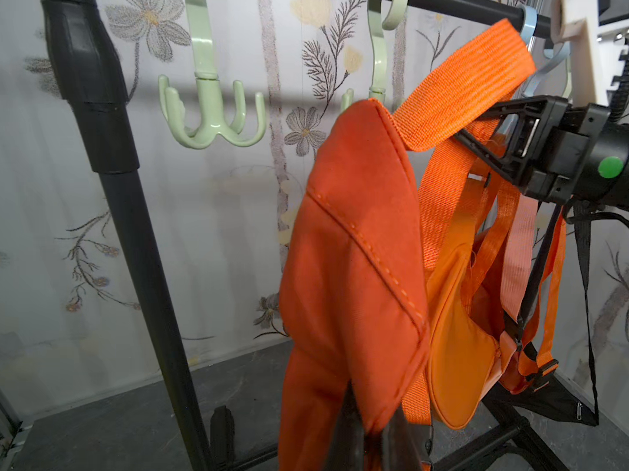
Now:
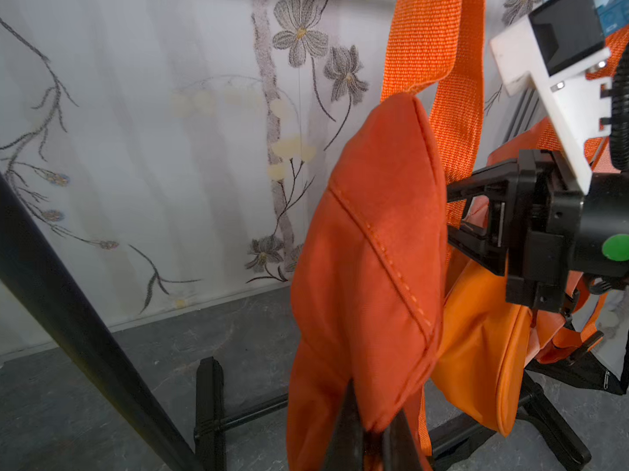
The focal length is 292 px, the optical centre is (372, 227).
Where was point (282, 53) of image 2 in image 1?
[291, 147]
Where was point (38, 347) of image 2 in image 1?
[64, 407]
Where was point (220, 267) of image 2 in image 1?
[231, 324]
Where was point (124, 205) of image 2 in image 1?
hidden
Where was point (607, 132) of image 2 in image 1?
moved
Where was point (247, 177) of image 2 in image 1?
[259, 242]
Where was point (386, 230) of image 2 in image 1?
moved
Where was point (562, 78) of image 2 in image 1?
moved
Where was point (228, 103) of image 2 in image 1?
[248, 186]
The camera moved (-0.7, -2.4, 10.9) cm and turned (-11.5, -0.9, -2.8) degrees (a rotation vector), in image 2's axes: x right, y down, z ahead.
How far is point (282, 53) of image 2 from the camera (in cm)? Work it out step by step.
Same point in image 1: (291, 147)
Lens distortion: small, but non-square pixels can throw off triangulation
Estimated depth ~ 48.9 cm
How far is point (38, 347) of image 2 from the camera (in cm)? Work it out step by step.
Same point in image 1: (64, 407)
Lens distortion: small, but non-square pixels can throw off triangulation
Estimated depth ~ 51.6 cm
